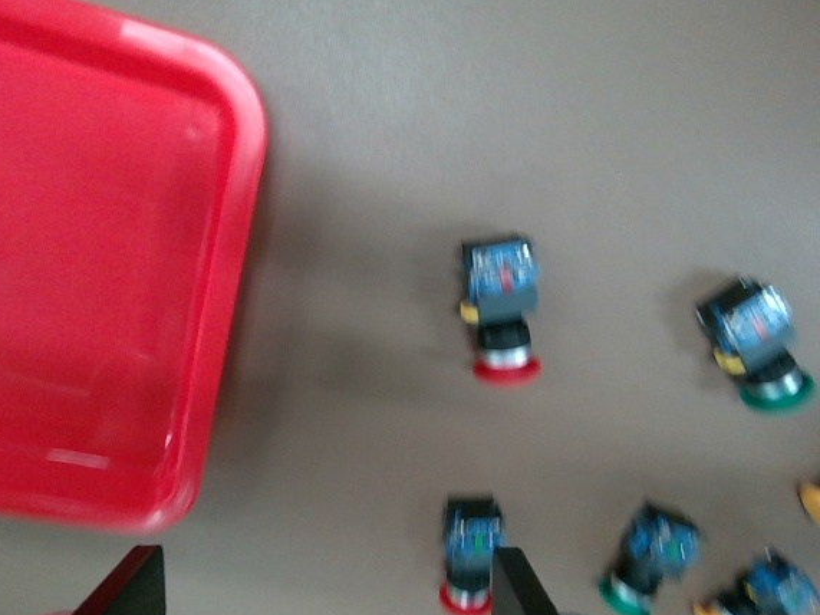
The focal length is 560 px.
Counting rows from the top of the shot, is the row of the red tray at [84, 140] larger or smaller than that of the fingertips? smaller
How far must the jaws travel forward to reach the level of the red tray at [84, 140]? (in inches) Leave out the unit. 4.7
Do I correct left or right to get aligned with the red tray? left
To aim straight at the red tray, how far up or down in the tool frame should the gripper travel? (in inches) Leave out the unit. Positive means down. -6.1
